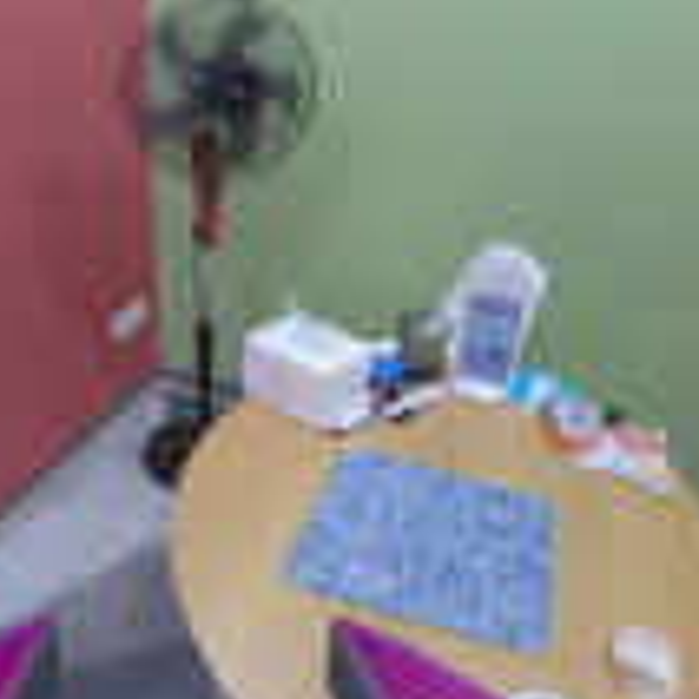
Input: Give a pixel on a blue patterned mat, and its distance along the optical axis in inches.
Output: <425, 537>, 25.4 inches
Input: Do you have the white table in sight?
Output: Nope
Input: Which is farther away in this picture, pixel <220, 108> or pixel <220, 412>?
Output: Pixel <220, 412>
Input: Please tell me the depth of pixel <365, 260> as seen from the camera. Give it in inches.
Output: Around 68.5 inches
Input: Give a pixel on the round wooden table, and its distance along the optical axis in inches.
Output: <300, 603>, 21.2 inches
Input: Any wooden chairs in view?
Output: Nope
